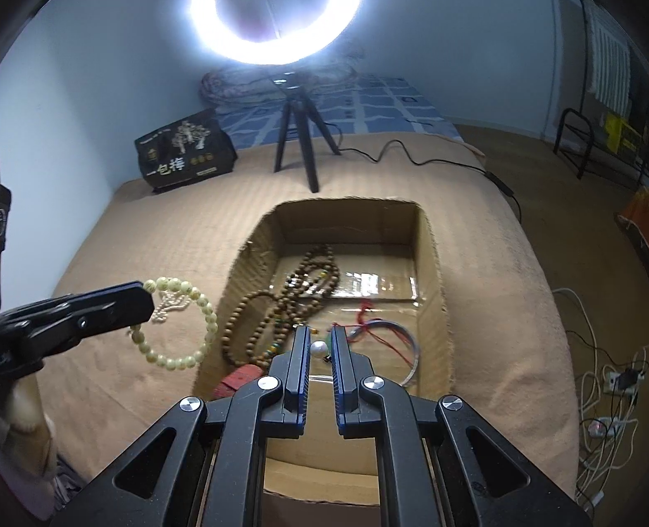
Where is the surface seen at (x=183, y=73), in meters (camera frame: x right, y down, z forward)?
(-0.629, -0.862, 0.773)

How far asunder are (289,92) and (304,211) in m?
0.221

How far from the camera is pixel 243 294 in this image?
0.231 metres

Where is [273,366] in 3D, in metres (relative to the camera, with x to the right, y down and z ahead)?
(-0.020, 0.040, 0.092)

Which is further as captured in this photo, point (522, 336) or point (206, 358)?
point (522, 336)

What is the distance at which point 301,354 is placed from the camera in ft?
0.320

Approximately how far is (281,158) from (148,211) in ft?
1.082

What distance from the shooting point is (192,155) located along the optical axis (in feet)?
1.534

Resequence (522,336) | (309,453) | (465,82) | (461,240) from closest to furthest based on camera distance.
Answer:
(309,453) → (522,336) → (461,240) → (465,82)

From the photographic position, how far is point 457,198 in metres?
0.343

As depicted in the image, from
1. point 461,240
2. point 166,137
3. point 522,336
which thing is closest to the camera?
point 522,336

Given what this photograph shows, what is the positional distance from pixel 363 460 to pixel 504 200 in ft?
1.371

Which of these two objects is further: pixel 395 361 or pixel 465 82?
pixel 465 82

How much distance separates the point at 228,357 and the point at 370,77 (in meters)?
1.534

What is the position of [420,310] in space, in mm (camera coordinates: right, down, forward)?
(89, 44, 223)

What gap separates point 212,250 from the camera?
1.126 feet

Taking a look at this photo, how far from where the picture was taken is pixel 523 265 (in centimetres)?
24.9

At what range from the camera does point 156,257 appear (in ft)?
1.171

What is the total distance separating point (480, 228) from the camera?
297mm

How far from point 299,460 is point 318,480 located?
2.9cm

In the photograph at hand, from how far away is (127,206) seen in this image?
1.711ft

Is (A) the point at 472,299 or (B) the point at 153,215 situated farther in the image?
(B) the point at 153,215

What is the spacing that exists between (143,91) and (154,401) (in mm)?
1004
